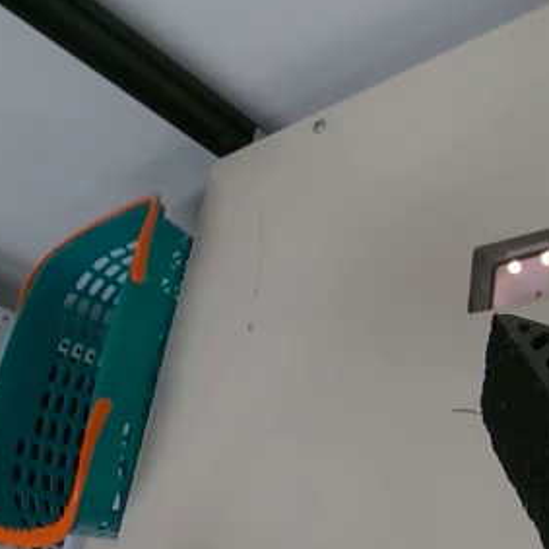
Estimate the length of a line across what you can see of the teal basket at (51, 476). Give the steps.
True size ≈ 38.6 cm
Edge pixels: (31, 547), (115, 214)
Size in pixels = √((115 − 31)² + (547 − 214)²) = 343 px
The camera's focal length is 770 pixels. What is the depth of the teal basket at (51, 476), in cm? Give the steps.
Depth = focal length × true size / size in pixels = 770 × 38.6 / 343 = 86.7 cm
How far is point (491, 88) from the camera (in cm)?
57.7
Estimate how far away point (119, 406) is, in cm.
72.5
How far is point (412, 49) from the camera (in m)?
0.698
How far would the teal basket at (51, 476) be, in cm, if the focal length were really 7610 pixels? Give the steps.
Depth = focal length × true size / size in pixels = 7610 × 38.6 / 343 = 856.4 cm
